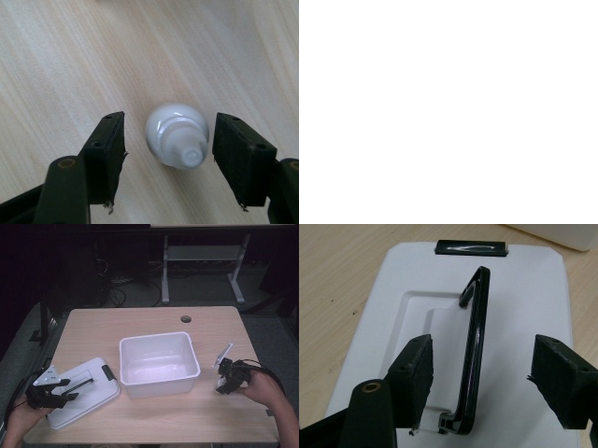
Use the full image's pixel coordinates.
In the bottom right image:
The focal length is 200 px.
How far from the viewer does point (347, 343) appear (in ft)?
0.69

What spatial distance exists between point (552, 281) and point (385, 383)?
0.525 feet

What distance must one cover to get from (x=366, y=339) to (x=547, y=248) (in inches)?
7.06

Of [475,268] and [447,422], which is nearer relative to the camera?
[447,422]

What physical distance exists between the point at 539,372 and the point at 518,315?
0.08 m

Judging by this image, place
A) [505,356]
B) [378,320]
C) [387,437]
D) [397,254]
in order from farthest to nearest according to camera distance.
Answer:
[397,254] → [378,320] → [505,356] → [387,437]

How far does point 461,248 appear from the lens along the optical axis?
19.1 centimetres

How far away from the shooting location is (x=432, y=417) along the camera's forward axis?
0.470 feet

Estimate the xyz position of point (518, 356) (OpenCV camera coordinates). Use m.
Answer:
(0.053, 0.016, 0.149)

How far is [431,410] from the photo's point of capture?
0.477 ft

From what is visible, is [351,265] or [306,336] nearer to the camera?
[306,336]

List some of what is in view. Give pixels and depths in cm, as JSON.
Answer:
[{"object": "black clip", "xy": [471, 247], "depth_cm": 18.9}, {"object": "flat white lid", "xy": [529, 294], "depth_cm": 16.6}]

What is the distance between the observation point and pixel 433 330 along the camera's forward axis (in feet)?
0.55

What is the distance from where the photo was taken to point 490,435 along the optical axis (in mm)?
133

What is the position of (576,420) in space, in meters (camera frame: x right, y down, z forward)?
(0.047, 0.031, 0.071)

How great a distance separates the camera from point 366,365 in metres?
0.17

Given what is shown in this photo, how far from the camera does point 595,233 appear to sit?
176 mm

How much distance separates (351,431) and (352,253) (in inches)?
10.21
